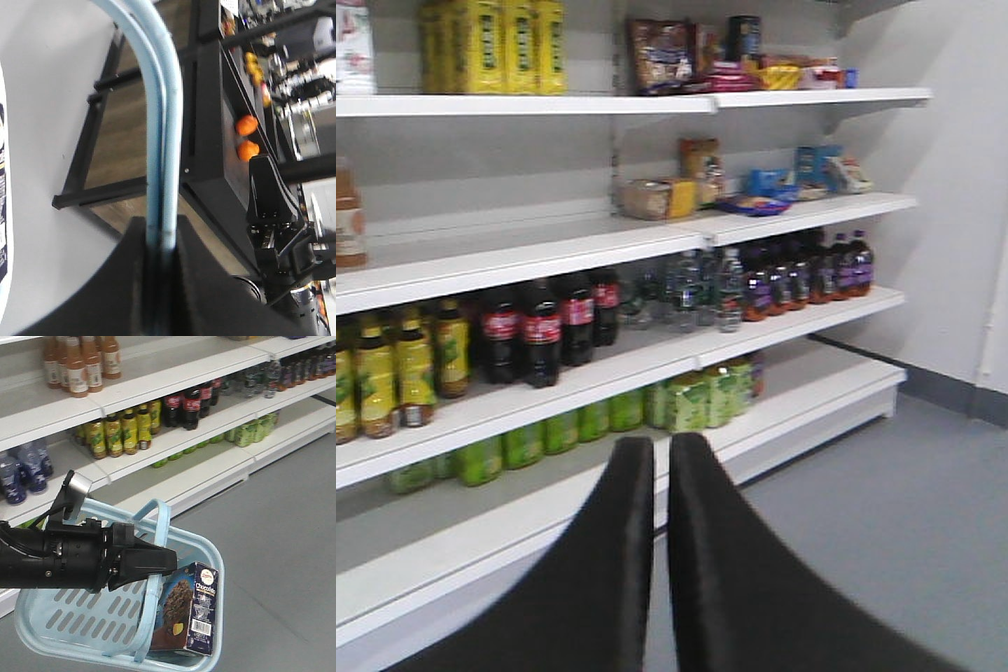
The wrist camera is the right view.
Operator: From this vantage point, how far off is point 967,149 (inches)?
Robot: 81.9
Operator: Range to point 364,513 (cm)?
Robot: 145.3
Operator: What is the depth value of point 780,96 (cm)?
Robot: 162.8
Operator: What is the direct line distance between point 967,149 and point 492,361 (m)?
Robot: 1.534
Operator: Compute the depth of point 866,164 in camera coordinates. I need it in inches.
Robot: 91.5
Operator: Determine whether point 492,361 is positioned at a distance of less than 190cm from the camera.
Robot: Yep.
